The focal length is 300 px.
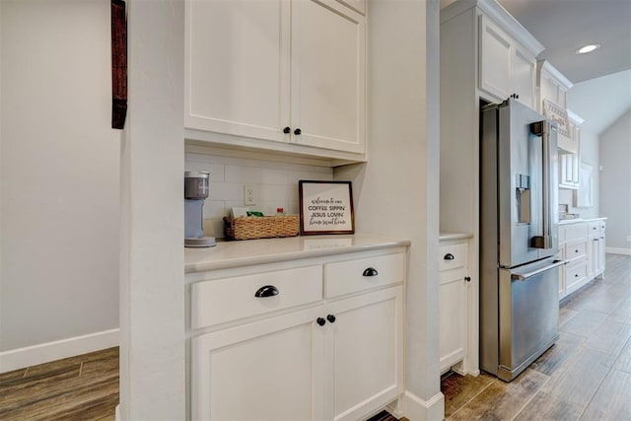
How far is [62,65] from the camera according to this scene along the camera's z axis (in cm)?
206

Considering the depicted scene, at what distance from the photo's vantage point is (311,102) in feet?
5.14

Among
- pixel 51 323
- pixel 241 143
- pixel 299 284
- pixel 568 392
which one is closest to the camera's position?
pixel 299 284

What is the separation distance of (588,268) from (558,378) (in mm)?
2799

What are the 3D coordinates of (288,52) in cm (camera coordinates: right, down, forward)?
(-13, -78, 148)

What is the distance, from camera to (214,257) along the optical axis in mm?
1022

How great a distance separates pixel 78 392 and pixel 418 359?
189 cm

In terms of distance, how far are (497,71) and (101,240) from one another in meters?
3.09

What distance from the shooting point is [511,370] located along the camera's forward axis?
6.00 feet

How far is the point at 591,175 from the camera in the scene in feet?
20.0

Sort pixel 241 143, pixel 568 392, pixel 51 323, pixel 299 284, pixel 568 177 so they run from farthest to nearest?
pixel 568 177 > pixel 51 323 > pixel 568 392 > pixel 241 143 > pixel 299 284

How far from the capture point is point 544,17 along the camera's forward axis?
2410 millimetres

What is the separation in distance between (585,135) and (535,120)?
5647 mm

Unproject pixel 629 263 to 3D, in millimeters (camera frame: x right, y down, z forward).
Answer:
(5593, 948, 5348)

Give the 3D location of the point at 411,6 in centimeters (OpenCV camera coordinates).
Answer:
(48, -103, 151)

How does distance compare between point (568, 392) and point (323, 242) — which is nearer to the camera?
point (323, 242)

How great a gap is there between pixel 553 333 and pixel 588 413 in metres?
0.84

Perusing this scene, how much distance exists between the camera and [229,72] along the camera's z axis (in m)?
1.32

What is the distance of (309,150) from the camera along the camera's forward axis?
1.60 meters

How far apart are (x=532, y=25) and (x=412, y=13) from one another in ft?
5.79

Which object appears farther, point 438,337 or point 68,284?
point 68,284

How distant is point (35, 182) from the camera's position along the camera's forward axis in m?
1.99

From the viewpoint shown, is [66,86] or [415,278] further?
[66,86]
